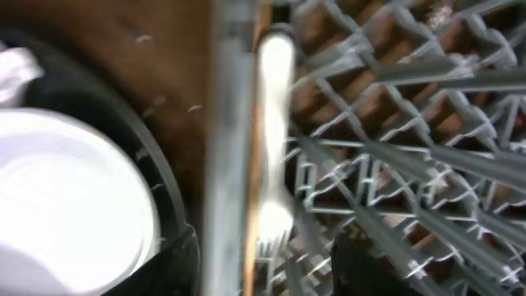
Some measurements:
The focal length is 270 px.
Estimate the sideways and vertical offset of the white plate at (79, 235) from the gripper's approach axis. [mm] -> You'd move 158 mm left and 94 mm down.
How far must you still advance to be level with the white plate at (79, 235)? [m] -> The white plate at (79, 235) is 0.104 m ahead.
